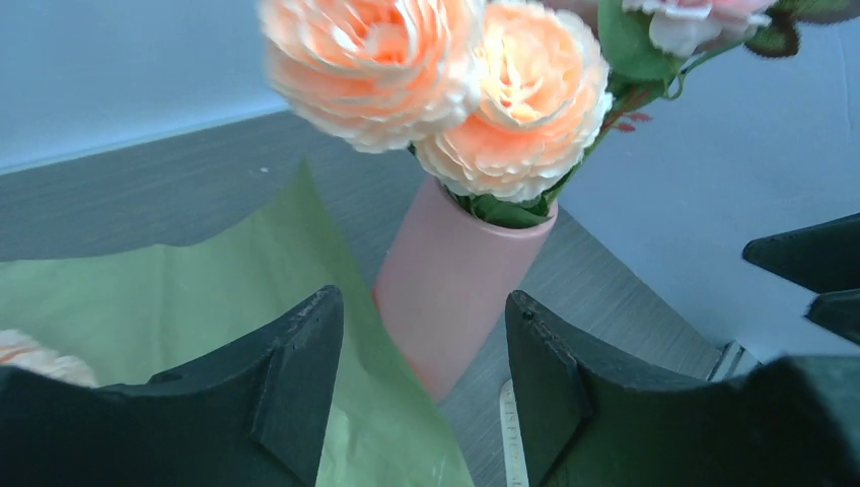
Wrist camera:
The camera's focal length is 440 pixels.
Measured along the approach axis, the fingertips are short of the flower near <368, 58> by 35 millimeters.
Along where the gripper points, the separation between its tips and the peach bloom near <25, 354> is 72 millimeters.
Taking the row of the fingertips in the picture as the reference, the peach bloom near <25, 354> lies below it.
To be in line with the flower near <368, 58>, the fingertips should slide 14 millimeters to the left.
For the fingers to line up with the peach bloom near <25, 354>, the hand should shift 316 millimeters to the left.
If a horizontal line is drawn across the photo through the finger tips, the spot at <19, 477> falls below it.
